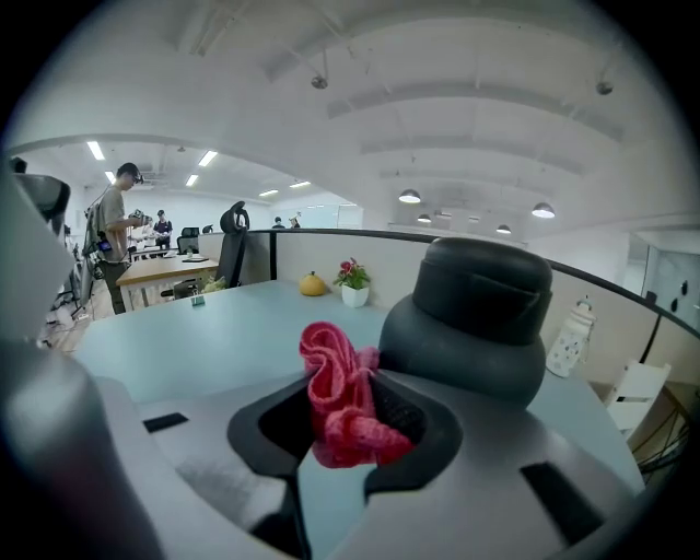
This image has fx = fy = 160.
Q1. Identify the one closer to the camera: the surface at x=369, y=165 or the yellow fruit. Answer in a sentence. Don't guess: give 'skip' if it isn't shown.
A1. In the depth comparison of the surface at x=369, y=165 and the yellow fruit, the closer one is the yellow fruit.

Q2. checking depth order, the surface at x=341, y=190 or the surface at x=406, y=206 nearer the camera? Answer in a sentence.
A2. Between the surface at x=341, y=190 and the surface at x=406, y=206, the one that comes first in depth is the surface at x=341, y=190.

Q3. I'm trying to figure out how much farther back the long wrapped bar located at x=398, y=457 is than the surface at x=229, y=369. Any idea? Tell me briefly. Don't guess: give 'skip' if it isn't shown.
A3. skip

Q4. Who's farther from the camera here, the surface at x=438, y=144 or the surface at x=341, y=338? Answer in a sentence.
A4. Checking the surface at x=438, y=144 against the surface at x=341, y=338, the farther from the camera turns out to be the surface at x=438, y=144.

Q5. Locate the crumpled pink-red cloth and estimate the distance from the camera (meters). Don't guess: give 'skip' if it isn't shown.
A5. x=341, y=399, 0.078 meters

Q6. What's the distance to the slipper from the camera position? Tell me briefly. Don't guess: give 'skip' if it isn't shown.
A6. skip

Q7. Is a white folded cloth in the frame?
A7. no

